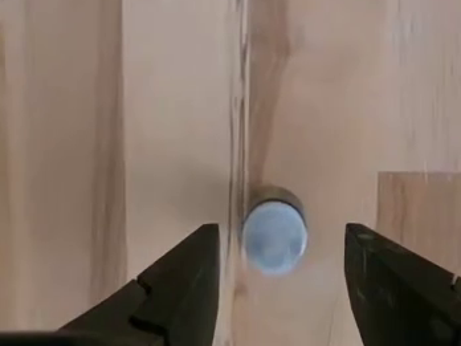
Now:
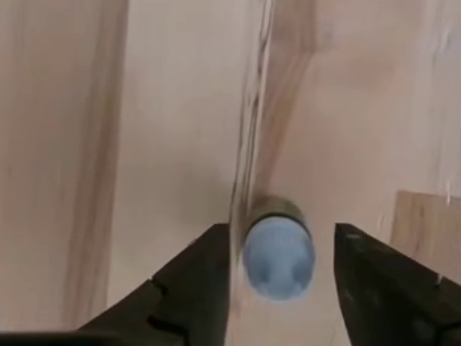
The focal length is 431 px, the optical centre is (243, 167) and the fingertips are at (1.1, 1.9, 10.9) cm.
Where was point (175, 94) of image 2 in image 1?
[170, 105]
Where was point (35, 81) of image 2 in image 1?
[47, 106]
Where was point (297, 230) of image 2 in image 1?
[290, 211]
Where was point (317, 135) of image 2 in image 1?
[300, 128]
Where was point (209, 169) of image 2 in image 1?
[207, 166]
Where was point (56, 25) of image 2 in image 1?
[61, 56]
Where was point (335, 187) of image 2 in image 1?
[322, 172]
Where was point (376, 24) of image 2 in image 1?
[344, 22]
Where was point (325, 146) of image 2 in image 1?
[309, 136]
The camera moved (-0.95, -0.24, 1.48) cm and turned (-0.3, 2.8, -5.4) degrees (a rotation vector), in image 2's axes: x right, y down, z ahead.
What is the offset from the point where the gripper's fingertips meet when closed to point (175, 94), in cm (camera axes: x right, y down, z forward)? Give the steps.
Same point in image 1: (170, 105)
Lens distortion: small
Corrected for the turn = (170, 105) rotated by (0.3, -2.8, 5.4) degrees = (154, 94)
Shift in x = 154 - 175 = -21 px
Pixels from centre = 154 - 243 = -89 px
Depth = (focal length * move right - pixels from centre * move ahead) / shift = (431 * (-0.95) - (-89) * 1.48) / (-21) = (-409.45 - (-131.72)) / (-21) = -277.73 / (-21) = 13.2 cm
Right of the camera = (x - centre x) * depth / focal length = (175 - 243) * 13.2 / 431 = -2.1 cm
Down from the camera = (y - centre y) * depth / focal length = (94 - 167) * 13.2 / 431 = -2.2 cm
Offset = (right, down, depth) - fingertips = (-2.1, -2.2, 13.2) - (1.1, 1.9, 10.9) = (-3.2, -4.1, 2.3) cm
Is that point where the fingertips would close? no
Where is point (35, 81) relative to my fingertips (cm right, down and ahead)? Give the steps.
Same point in image 1: (47, 106)
Lens distortion: small
Corrected for the turn = (47, 106) rotated by (0.3, -2.8, 5.4) degrees = (28, 83)
Shift in x = 28 - 35 = -7 px, too small to triangulate
Estimated depth: about 13.3 cm
Right of the camera = (x - centre x) * depth / focal length = (35 - 243) * 13.3 / 431 = -6.4 cm
Down from the camera = (y - centre y) * depth / focal length = (81 - 167) * 13.3 / 431 = -2.7 cm
Offset = (right, down, depth) - fingertips = (-6.4, -2.7, 13.3) - (1.1, 1.9, 10.9) = (-7.5, -4.6, 2.4) cm
Is that point where the fingertips would close? no
